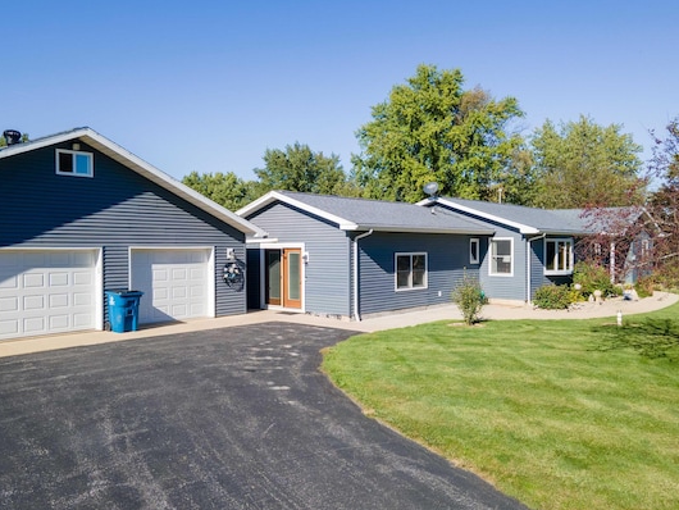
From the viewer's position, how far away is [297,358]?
10821 mm

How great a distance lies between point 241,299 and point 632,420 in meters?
12.9

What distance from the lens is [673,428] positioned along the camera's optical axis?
655 cm

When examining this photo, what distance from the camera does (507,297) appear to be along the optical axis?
20.8 m

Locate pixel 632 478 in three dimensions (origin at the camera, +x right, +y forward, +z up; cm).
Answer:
(297, 510, -226)

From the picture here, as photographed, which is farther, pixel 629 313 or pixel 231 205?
pixel 231 205

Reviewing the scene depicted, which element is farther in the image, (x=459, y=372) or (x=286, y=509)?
(x=459, y=372)

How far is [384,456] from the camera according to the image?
5.74m

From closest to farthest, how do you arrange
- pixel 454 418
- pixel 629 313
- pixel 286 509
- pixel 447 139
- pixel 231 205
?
pixel 286 509 → pixel 454 418 → pixel 629 313 → pixel 447 139 → pixel 231 205

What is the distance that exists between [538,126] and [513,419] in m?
55.6

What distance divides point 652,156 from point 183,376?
973cm

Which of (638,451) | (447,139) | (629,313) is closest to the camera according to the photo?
(638,451)

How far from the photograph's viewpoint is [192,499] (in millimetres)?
4716

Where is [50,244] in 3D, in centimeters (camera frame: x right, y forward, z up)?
(-739, 1292, 28)

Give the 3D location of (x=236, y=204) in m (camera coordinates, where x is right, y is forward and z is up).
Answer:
(-10.17, 49.70, 4.99)

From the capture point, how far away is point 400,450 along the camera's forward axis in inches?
234

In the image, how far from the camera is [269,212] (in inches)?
739

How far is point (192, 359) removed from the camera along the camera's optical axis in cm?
1058

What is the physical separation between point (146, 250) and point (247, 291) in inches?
202

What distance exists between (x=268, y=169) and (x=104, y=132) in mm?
41696

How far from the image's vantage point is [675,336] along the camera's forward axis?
1335cm

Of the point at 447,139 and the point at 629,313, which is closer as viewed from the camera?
the point at 629,313

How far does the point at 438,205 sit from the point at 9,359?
18.4m
